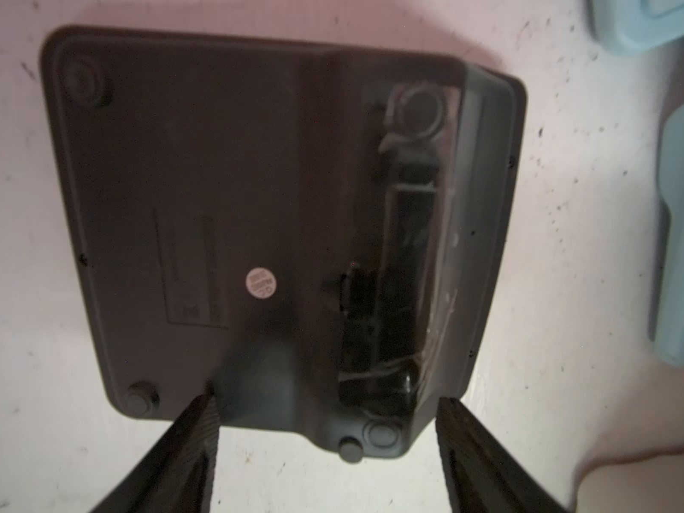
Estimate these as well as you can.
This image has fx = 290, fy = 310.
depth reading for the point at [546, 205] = 11 cm.
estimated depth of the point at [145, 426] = 12 cm.
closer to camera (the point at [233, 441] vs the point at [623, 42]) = The point at [623, 42].
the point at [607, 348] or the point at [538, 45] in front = The point at [538, 45].
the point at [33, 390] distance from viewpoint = 11 cm.
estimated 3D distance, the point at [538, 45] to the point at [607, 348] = 13 cm.
